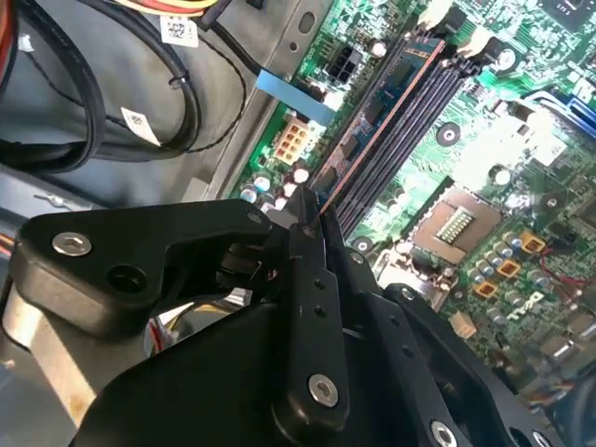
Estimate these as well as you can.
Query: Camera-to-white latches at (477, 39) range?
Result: The depth is 14.4 cm.
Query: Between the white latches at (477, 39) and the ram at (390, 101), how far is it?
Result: It's about 4.1 cm.
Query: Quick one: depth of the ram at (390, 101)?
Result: Approximately 14.8 cm.
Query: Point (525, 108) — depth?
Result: Close to 17.1 cm.
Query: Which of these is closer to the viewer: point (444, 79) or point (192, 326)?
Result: Point (444, 79) is closest.
